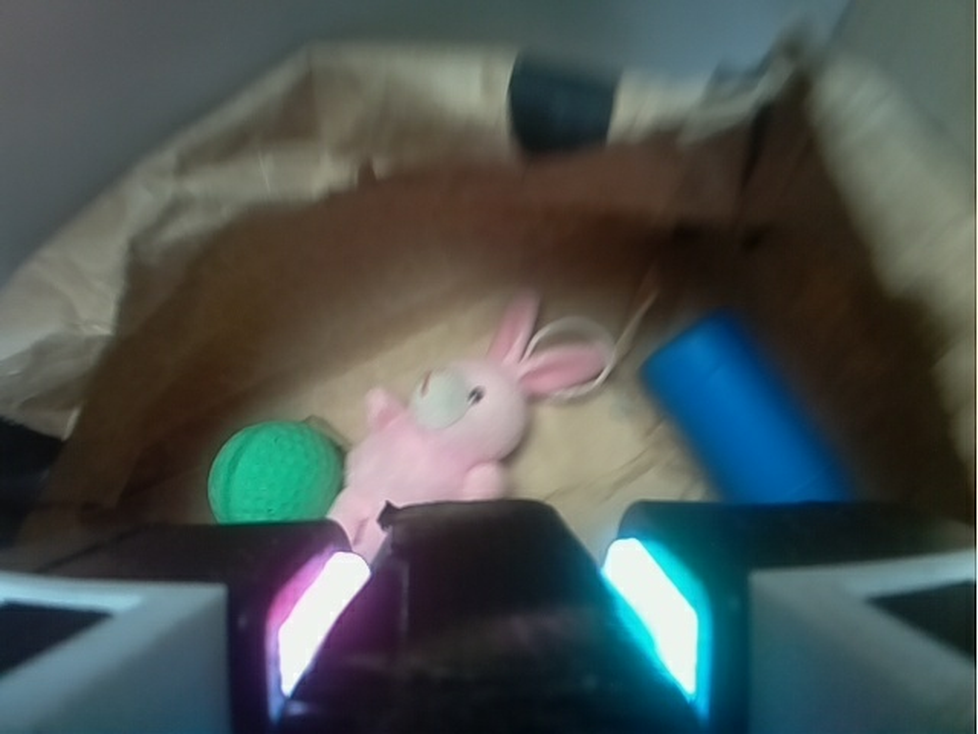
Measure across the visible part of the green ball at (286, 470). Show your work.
Actual size ≈ 4.3 cm
Edge pixels: (209, 477), (344, 466)
Size in the image = √((344 - 209)² + (477 - 466)²) = 135 px
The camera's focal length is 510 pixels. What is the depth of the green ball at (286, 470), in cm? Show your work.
Distance from the camera = focal length × actual size / size in the image = 510 × 4.3 / 135 = 16.2 cm
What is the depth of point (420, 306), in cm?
19.5
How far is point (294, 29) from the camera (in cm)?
10.9
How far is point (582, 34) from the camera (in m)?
0.14
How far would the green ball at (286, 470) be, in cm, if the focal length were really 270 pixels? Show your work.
Distance from the camera = focal length × actual size / size in the image = 270 × 4.3 / 135 = 8.6 cm
